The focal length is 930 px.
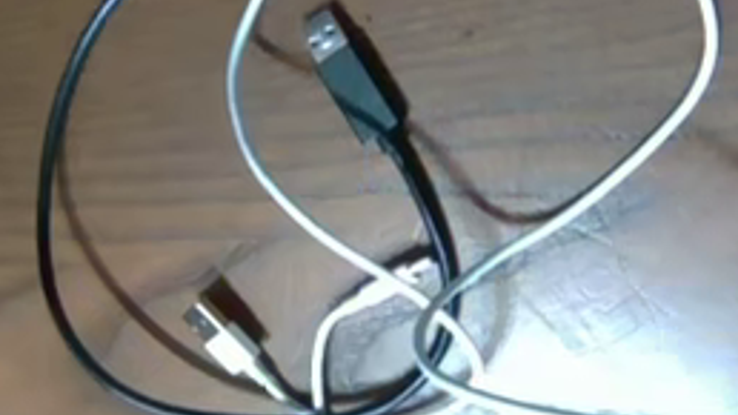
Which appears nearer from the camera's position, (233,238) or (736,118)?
(736,118)

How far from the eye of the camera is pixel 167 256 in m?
0.305

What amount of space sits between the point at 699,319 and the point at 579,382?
0.121ft

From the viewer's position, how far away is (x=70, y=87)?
11.86 inches

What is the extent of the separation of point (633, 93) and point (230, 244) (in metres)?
0.129

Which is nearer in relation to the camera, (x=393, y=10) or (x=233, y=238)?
(x=393, y=10)

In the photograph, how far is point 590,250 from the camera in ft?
0.856

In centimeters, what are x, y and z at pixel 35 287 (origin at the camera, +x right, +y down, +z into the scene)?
(-12.0, 2.9, 32.5)

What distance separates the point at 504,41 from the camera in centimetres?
25.6

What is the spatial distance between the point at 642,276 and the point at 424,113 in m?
0.073

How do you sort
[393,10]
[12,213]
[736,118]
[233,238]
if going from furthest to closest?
[12,213] > [233,238] > [393,10] > [736,118]

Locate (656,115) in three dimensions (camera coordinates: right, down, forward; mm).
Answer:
(73, -24, 248)

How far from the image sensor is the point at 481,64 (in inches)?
10.19

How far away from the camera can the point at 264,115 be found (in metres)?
0.283

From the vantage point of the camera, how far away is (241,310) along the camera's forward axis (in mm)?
300

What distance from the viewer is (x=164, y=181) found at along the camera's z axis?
0.982ft

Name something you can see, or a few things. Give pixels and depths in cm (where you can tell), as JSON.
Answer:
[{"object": "white plug", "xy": [230, 333], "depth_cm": 29.3}, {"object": "black plug", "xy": [336, 47], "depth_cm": 26.5}, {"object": "white cable", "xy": [699, 84]}, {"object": "black cable", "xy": [44, 218]}]

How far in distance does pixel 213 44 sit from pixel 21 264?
0.114 m
